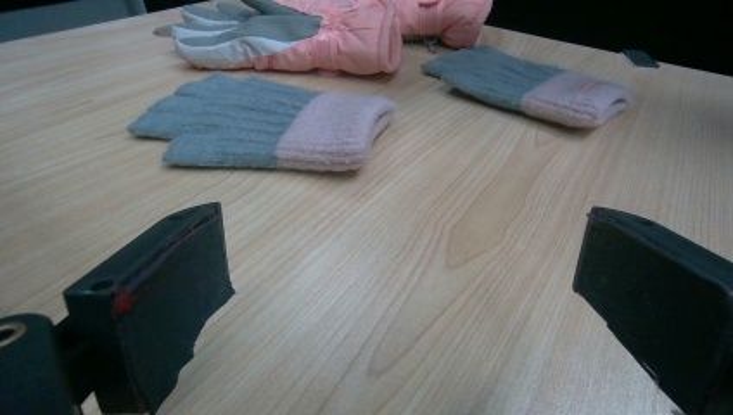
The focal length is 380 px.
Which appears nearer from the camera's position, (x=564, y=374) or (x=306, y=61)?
(x=564, y=374)

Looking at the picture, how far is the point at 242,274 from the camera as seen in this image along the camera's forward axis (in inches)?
6.20

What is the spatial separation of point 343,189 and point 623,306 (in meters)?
0.147

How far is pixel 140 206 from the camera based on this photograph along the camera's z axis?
0.188 m

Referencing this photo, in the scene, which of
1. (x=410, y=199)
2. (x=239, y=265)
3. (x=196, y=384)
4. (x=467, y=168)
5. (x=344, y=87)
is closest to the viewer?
(x=196, y=384)

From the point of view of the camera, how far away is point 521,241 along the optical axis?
17.8 centimetres

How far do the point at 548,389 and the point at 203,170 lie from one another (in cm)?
19.5

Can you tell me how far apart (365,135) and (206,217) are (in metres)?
0.138

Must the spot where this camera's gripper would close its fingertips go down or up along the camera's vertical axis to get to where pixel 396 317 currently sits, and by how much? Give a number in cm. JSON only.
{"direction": "down", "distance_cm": 3.5}

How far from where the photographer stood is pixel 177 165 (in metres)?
0.215

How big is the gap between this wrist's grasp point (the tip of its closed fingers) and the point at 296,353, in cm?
5.9

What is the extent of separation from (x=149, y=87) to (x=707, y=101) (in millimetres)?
454

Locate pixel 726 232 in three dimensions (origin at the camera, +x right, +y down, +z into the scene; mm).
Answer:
(182, 12, 189)

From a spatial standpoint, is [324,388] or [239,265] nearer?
[324,388]

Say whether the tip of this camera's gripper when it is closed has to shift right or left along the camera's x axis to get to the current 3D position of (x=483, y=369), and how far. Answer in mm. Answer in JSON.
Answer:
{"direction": "right", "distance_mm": 31}

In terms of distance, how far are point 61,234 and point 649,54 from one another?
1.796 ft

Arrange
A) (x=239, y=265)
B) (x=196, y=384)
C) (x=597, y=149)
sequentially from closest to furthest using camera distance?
(x=196, y=384), (x=239, y=265), (x=597, y=149)

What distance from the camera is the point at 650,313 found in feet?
0.223

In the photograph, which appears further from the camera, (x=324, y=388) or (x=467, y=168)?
(x=467, y=168)

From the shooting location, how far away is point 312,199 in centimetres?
19.6

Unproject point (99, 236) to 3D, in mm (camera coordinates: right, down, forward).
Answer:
(-123, 13, 171)

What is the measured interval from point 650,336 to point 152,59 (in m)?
0.401

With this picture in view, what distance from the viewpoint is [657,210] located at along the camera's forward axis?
20.0 centimetres

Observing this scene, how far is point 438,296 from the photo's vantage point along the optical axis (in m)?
0.152

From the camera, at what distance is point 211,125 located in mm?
234

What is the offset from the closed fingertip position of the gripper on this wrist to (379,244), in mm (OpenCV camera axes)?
(-4, 9, 60)

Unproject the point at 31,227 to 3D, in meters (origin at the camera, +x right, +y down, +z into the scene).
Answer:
(-0.157, 0.009, 0.174)
